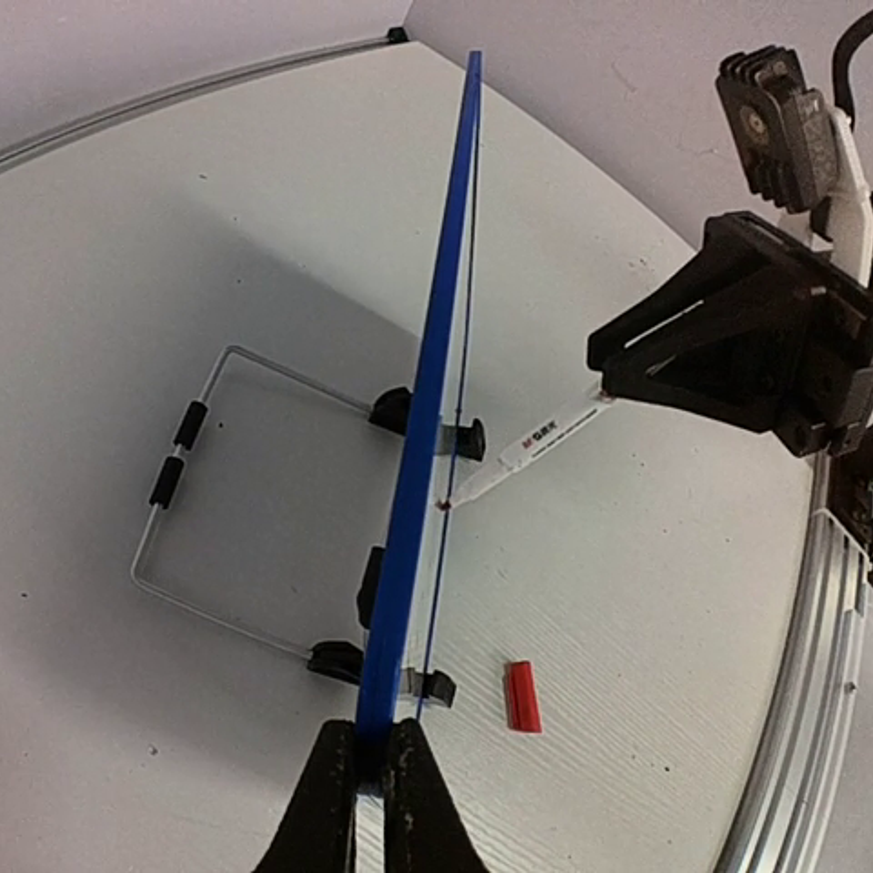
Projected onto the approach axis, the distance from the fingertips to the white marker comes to 14.4 cm.
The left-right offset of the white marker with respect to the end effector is 7.3 cm to the right.
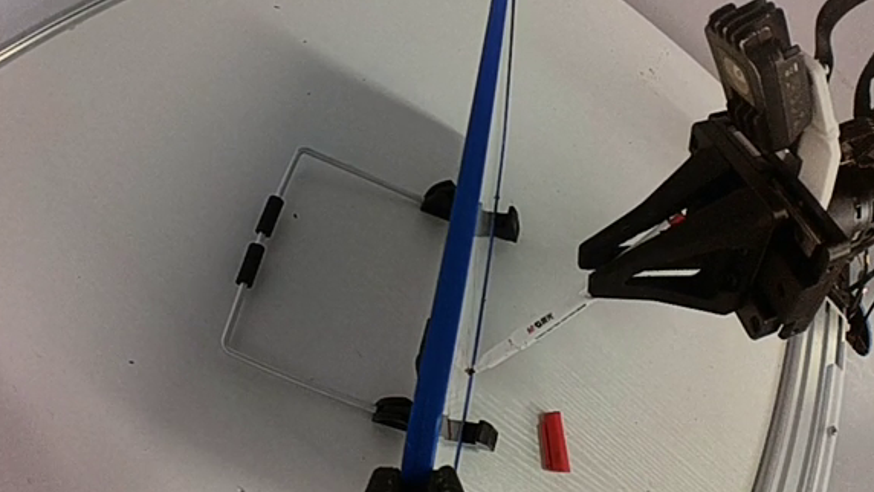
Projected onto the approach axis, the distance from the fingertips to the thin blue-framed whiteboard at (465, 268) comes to 3.1 cm.
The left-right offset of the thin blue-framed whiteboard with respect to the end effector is 0.9 cm to the right.
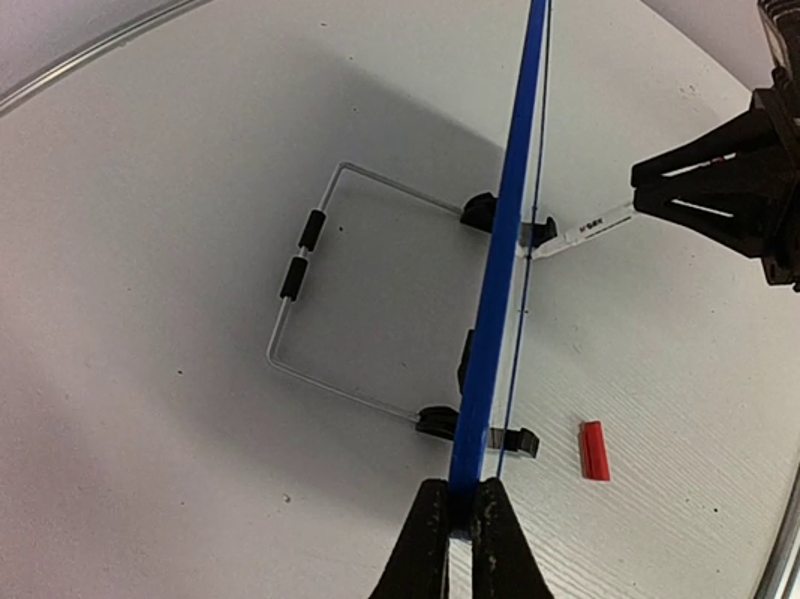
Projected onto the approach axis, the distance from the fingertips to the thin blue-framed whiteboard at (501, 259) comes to 3.6 cm.
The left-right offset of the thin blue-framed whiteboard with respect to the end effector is 0.7 cm to the right.
